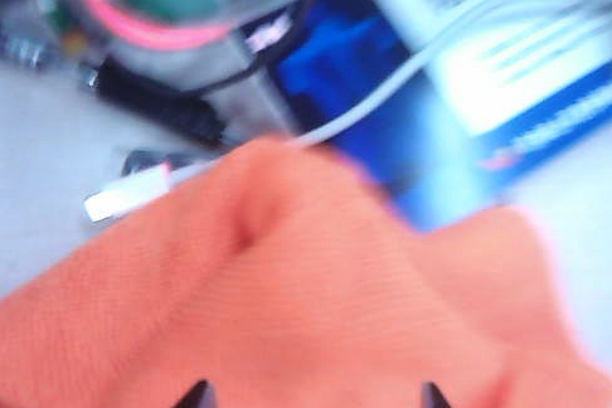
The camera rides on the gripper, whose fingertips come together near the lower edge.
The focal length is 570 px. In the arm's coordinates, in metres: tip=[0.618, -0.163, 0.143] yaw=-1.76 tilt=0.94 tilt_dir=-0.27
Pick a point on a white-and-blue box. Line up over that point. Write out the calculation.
White-and-blue box: pixel (525, 71)
Spot straight below the gripper: (307, 400)
Error right in the picture ≈ 0.068 m
Error up in the picture ≈ 0.107 m
Picture right, in the arm's axes = (cos(yaw), sin(yaw)) = (cos(-1.76), sin(-1.76)) = (-0.188, -0.982)
Picture up, in the arm's axes = (-sin(yaw), cos(yaw)) = (0.982, -0.188)
Move = error right * picture right + error up * picture up = 0.068 * (-0.188, -0.982) + 0.107 * (0.982, -0.188) = (0.092, -0.087) m
Goal = tip + move = (0.618, -0.163) + (0.092, -0.087) = (0.710, -0.250) m
Length of the move = sqrt(0.092^2 + (-0.087)^2) = 0.127 m
Lined up already (within 0.02 m)? 0.127 >= 0.02, so no
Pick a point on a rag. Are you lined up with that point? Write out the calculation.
Rag: pixel (300, 324)
Spot straight below the gripper: (307, 400)
Error right in the picture ≈ -0.003 m
Error up in the picture ≈ 0.016 m
Picture right, in the arm's axes = (cos(yaw), sin(yaw)) = (cos(-1.76), sin(-1.76)) = (-0.188, -0.982)
Picture up, in the arm's axes = (-sin(yaw), cos(yaw)) = (0.982, -0.188)
Move = error right * picture right + error up * picture up = -0.003 * (-0.188, -0.982) + 0.016 * (0.982, -0.188) = (0.016, 0.000) m
Goal = tip + move = (0.618, -0.163) + (0.016, 0.000) = (0.634, -0.163) m
Length of the move = sqrt(0.016^2 + 0.000^2) = 0.016 m
Lined up (within 0.02 m)? 0.016 < 0.02, so yes
